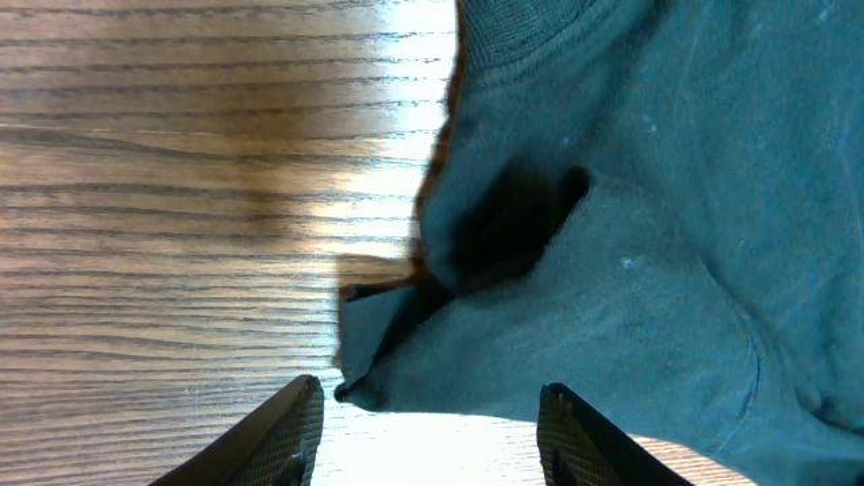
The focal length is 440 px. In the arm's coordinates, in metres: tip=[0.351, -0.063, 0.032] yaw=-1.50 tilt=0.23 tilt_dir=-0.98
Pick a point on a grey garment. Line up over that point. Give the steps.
Grey garment: at (677, 303)
Spot straight below the gripper: (405, 312)
Error right in the image ≈ 0.093 m
Error up in the image ≈ -0.005 m (measured in the arm's xy plane; from this camera angle, the point appears above the landing spot)
Image right, in the arm's axes = (cos(yaw), sin(yaw)) = (cos(-1.50), sin(-1.50)) = (0.071, -0.997)
Image up, in the arm's axes = (-sin(yaw), cos(yaw)) = (0.997, 0.071)
Move = error right · image right + error up · image up = 0.093 · (0.071, -0.997) + (-0.005) · (0.997, 0.071) = (0.002, -0.093) m
Target = tip + move = (0.351, -0.063) + (0.002, -0.093) = (0.353, -0.156) m
Length of the move = √(0.002² + (-0.093)²) = 0.093 m
Lined up already (within 0.02 m)? 0.093 ≥ 0.02, so no
